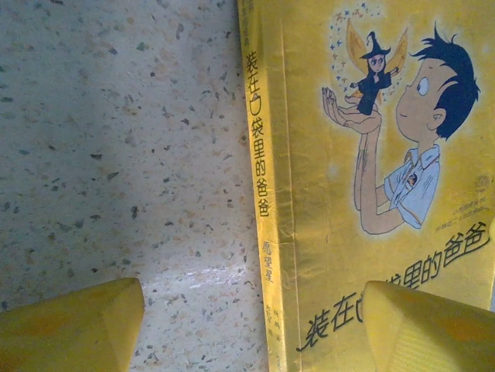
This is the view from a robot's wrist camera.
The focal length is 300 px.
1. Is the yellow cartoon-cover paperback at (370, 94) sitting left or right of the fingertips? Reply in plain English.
Relative to my fingers, the yellow cartoon-cover paperback at (370, 94) is on my right.
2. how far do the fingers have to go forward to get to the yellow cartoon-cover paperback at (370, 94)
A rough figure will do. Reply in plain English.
Measured along the approach axis, the fingertips are short of the yellow cartoon-cover paperback at (370, 94) by 2 in.
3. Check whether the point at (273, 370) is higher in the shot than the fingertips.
No.
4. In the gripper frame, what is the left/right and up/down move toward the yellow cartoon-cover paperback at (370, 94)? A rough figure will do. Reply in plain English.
To line the gripper up with the yellow cartoon-cover paperback at (370, 94) in its own frame, it should move 2 in to the right and 2 in up.
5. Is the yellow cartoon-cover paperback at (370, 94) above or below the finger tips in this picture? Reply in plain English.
The yellow cartoon-cover paperback at (370, 94) appears above the finger tips in the picture.
